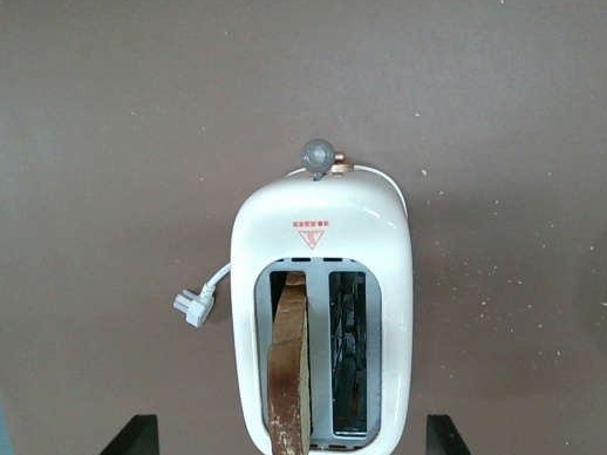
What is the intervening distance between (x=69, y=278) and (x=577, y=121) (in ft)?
1.814

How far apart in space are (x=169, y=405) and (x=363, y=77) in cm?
42.6

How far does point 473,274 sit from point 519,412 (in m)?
0.165

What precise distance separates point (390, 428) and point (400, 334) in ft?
0.241

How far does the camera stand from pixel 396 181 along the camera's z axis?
0.448 metres

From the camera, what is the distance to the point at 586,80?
0.404 metres

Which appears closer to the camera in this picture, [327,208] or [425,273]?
[327,208]

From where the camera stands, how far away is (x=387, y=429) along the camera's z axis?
32.1 cm

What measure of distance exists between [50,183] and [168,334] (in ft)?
0.682

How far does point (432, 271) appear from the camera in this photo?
1.502ft

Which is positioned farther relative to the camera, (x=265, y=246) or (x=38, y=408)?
(x=38, y=408)

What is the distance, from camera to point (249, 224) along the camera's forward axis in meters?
0.310

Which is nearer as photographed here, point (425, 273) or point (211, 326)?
point (425, 273)

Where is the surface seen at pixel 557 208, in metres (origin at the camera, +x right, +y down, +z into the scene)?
(0.245, -0.019, 0.428)

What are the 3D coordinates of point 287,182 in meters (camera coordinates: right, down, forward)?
(-0.011, -0.031, 0.317)

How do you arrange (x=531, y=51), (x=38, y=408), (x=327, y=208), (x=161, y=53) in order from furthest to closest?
(x=38, y=408) → (x=161, y=53) → (x=531, y=51) → (x=327, y=208)

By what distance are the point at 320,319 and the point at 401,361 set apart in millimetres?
64

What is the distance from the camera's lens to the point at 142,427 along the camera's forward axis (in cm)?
13.7

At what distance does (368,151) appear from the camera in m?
0.447

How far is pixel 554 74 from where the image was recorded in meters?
0.408

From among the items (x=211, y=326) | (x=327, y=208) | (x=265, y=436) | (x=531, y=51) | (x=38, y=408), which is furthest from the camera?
(x=38, y=408)

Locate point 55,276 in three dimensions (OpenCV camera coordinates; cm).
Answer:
(-28.3, 5.6, 52.5)

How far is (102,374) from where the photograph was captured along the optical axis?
1.777 feet
